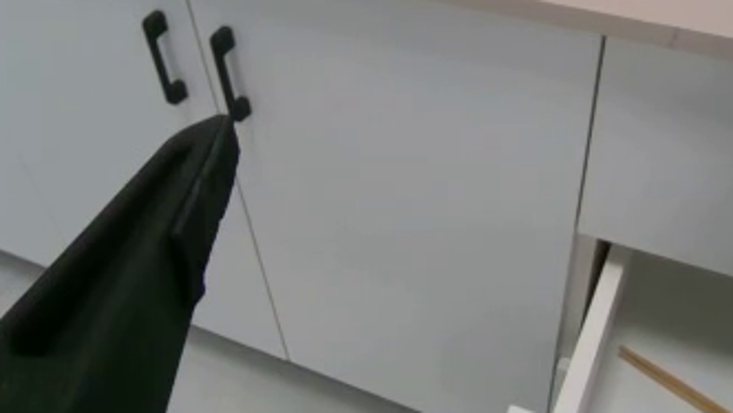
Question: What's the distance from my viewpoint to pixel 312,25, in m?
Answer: 0.625 meters

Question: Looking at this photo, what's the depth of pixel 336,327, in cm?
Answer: 92.9 centimeters

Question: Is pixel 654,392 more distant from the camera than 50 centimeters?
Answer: yes

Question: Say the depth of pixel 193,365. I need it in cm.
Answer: 118.0 centimeters

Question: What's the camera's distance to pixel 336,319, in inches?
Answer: 36.1 inches

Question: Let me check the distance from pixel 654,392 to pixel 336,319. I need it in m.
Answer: 0.394 meters

